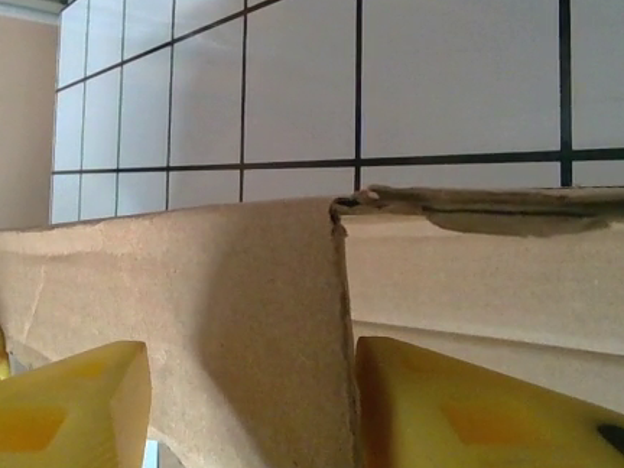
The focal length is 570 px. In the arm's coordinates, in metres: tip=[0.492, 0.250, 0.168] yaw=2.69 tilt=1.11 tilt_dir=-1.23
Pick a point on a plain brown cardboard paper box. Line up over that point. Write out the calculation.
Plain brown cardboard paper box: pixel (565, 289)
Where the gripper would land: (252, 368)
Error right in the picture ≈ -0.022 m (measured parallel to the ground, though from here the point appears right of the landing spot)
Error up in the picture ≈ 0.009 m
Picture right, in the arm's axes = (cos(yaw), sin(yaw)) = (cos(2.69), sin(2.69)) = (-0.900, 0.436)
Picture up, in the arm's axes = (-sin(yaw), cos(yaw)) = (-0.436, -0.900)
Move = error right · picture right + error up · picture up = -0.022 · (-0.900, 0.436) + 0.009 · (-0.436, -0.900) = (0.016, -0.018) m
Goal = tip + move = (0.492, 0.250) + (0.016, -0.018) = (0.508, 0.232) m
Length of the move = √(0.016² + (-0.018)²) = 0.024 m
Lined up before moving (within 0.02 m)? 0.024 ≥ 0.02, so no
